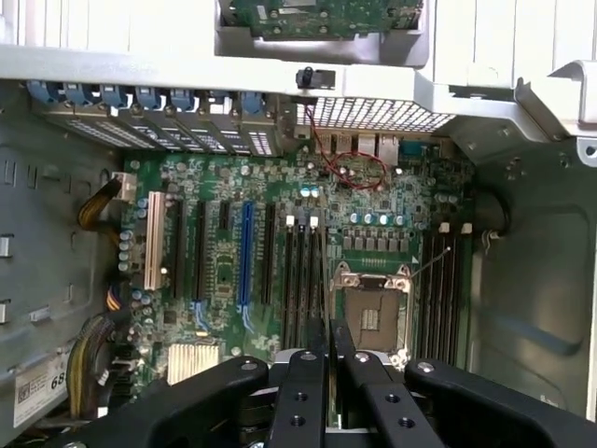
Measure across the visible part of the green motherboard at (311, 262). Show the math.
True size ≈ 28.1 cm
Opposite edges: (122, 271), (429, 258)
Size in the image = √((429 - 122)² + (271 - 258)²) = 307 px
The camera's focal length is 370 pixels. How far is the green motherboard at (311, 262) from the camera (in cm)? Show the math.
Depth = focal length · true size / size in the image = 370 · 28.1 / 307 = 33.9 cm
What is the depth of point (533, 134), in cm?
20.5
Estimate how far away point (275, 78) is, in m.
0.186
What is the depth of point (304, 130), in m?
0.309
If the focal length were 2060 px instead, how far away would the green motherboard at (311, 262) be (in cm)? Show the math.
Depth = focal length · true size / size in the image = 2060 · 28.1 / 307 = 188.6 cm
